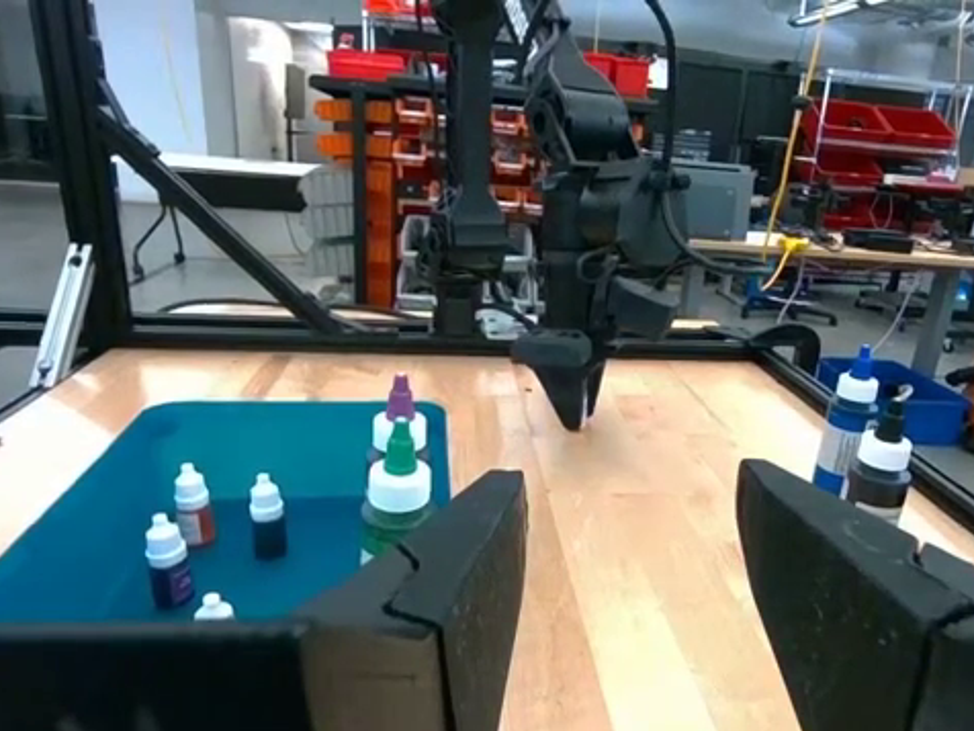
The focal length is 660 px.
Question: From the wrist camera's view, which side of the black cap at (891, 418) faces away from the gripper: left or right?
Answer: Right.

Question: From the camera's spot, on which side of the green cap at (400, 449) should I tell someone to look for the bottle at (164, 543), right or left?
Answer: Left.

Question: Suppose a straight sweep across the picture passes the green cap at (400, 449) and then the bottle at (164, 543). Does it end on the right or left side?
Answer: Left.

Question: If this photo were cropped to just its left half, would most of the black cap at (891, 418) survive the crop?
Answer: No.

